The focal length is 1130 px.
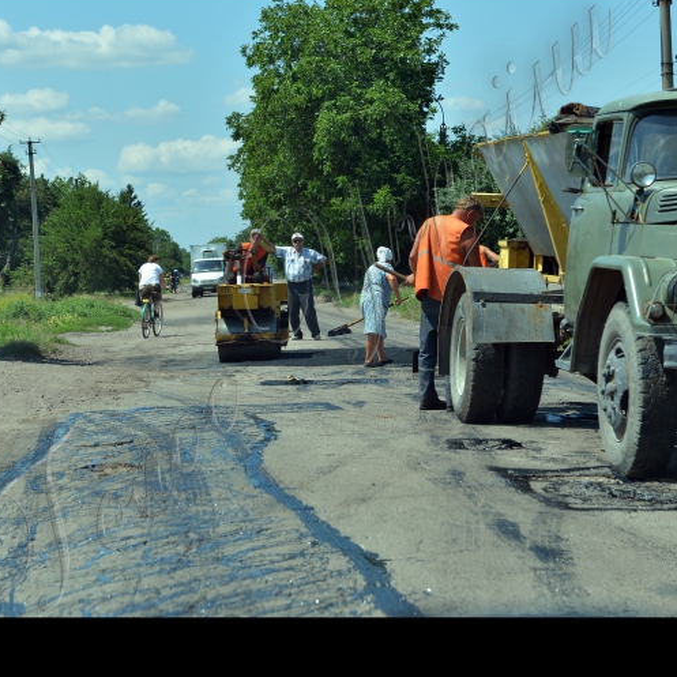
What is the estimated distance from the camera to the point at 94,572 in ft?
17.4

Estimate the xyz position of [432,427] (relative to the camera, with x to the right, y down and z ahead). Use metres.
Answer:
(0.80, 0.76, 9.69)

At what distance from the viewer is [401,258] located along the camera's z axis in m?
37.9

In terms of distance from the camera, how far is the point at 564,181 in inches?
387

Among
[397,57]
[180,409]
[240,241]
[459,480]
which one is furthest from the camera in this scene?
[397,57]

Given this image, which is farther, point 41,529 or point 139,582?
point 41,529

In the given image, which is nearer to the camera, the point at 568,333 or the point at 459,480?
the point at 459,480

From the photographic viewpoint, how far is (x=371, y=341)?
1546 cm

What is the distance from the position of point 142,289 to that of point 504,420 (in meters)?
16.4

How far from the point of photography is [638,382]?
6954 mm

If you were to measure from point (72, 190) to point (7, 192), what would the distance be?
45724 mm

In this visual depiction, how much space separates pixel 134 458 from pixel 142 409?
2.92 meters

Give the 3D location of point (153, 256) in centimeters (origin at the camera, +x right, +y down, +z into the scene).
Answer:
(-428, -189, 2580)

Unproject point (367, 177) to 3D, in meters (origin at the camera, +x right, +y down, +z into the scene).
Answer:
(0.96, -5.41, 37.85)

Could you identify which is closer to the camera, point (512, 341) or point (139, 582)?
point (139, 582)

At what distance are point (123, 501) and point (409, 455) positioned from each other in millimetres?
2292

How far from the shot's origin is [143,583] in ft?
16.6

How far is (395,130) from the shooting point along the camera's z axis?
37.2 metres

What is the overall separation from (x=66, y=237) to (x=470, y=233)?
5330cm

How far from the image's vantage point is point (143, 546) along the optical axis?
5.72m

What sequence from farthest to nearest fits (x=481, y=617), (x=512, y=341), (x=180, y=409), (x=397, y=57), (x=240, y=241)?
(x=397, y=57) → (x=240, y=241) → (x=180, y=409) → (x=512, y=341) → (x=481, y=617)

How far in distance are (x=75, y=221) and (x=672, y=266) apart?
57424 mm

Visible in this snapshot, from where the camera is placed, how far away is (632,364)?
7016 millimetres
